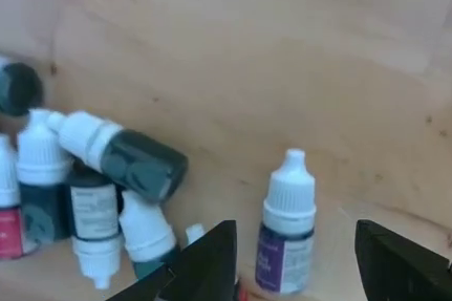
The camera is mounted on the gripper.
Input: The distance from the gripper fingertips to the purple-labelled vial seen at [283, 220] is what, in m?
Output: approximately 0.008m
